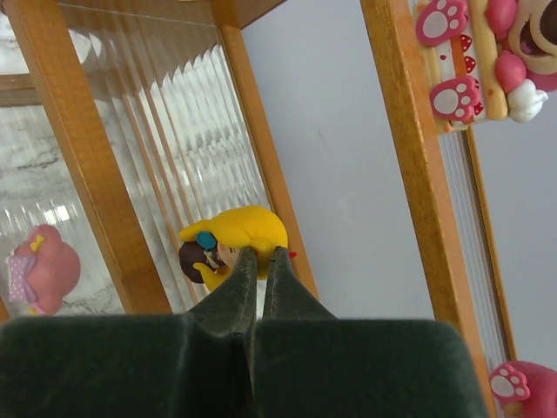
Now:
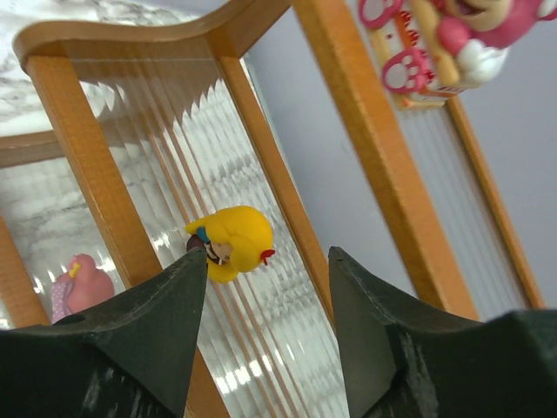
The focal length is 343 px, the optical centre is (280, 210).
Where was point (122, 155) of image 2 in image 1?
hidden
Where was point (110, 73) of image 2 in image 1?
[103, 26]
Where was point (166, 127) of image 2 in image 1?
[143, 87]
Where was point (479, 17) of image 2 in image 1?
[539, 60]
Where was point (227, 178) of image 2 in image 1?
[204, 148]
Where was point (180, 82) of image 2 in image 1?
[174, 45]
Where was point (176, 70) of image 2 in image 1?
[173, 31]
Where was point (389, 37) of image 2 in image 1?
[442, 57]
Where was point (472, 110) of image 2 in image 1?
hidden
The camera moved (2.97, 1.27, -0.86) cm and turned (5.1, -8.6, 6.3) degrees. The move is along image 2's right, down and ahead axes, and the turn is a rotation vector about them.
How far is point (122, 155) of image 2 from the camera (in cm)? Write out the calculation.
Same point in image 1: hidden, so can't triangulate
Depth by eye ≈ 35.0 cm
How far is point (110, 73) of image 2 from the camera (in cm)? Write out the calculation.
Same point in image 1: (103, 26)
Lens distortion: small
Corrected for the turn = (103, 26) rotated by (-5.1, 8.6, -6.3) degrees = (154, 89)
Parallax in x = 154 - 110 = 44 px
Pixels from centre = 154 - 280 = -126 px
Depth = (focal length × move right - pixels from centre × move ahead) / parallax = (343 × 2.97 - (-126) × (-0.86)) / 44 = (1018.71 - 108.36) / 44 = 910.35 / 44 = 20.7 cm
